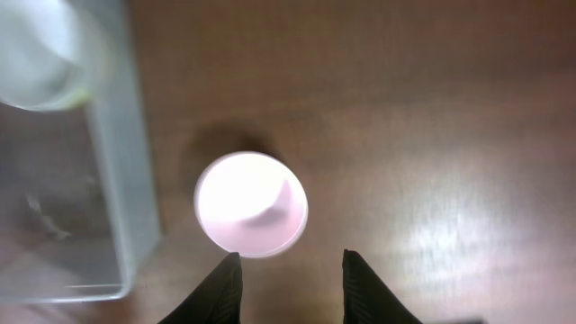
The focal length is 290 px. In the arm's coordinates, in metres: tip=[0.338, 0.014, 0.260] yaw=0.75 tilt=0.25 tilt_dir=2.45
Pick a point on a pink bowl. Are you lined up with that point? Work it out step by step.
Pink bowl: pixel (250, 202)
Where the gripper would land: (293, 151)
Offset right in the image: about -0.054 m
Offset up in the image: about -0.066 m
Image right, in the arm's axes = (cos(yaw), sin(yaw)) = (cos(0.75), sin(0.75)) = (0.732, 0.682)
Image up, in the arm's axes = (-sin(yaw), cos(yaw)) = (-0.682, 0.732)
Move = offset right * image right + offset up * image up = -0.054 * (0.732, 0.682) + (-0.066) * (-0.682, 0.732) = (0.005, -0.085) m
Target = tip + move = (0.338, 0.014) + (0.005, -0.085) = (0.343, -0.071) m
Length of the move = sqrt(0.005^2 + (-0.085)^2) = 0.085 m
Lined up (within 0.02 m)? 0.085 >= 0.02, so no
